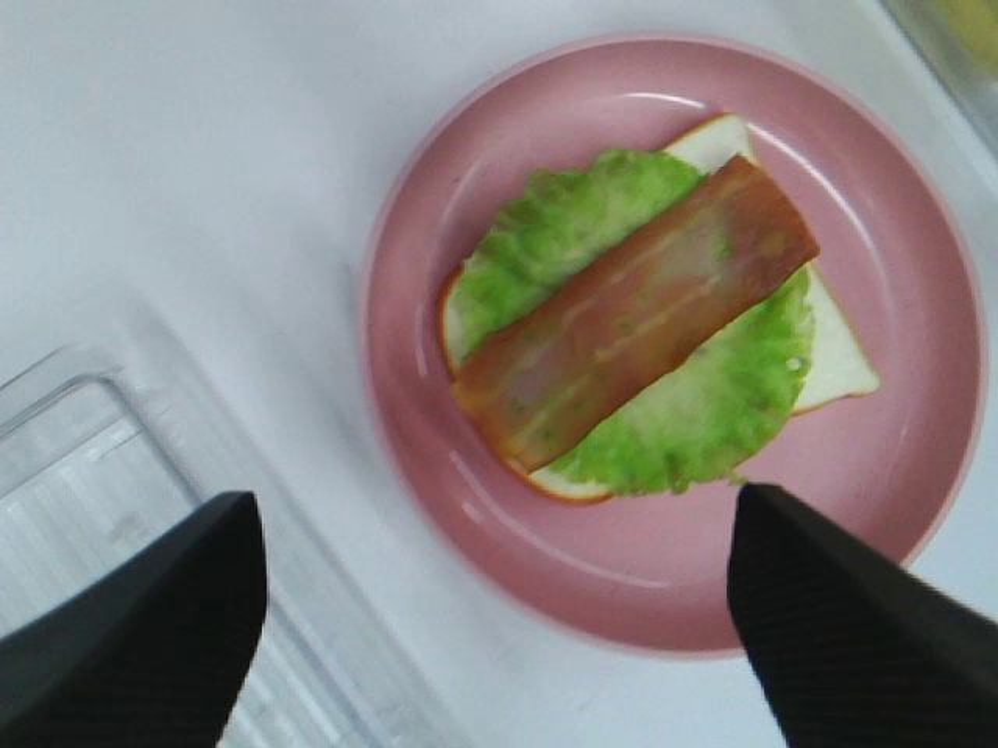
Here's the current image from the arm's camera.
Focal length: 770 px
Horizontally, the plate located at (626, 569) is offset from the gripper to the right.
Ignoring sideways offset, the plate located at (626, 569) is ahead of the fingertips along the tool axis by 0.123 metres.
